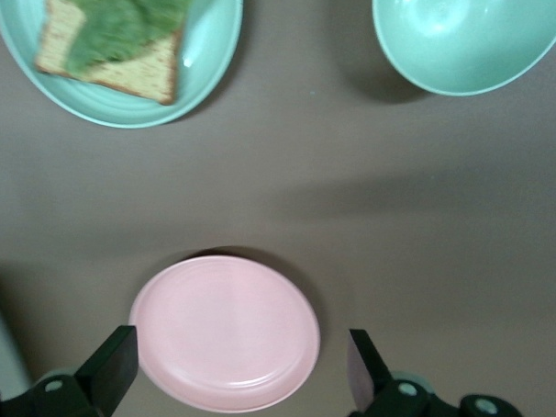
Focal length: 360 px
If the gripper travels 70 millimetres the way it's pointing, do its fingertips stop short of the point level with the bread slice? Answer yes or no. yes
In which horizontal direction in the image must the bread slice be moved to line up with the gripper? right
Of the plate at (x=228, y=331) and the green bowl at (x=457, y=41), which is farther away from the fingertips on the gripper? the green bowl
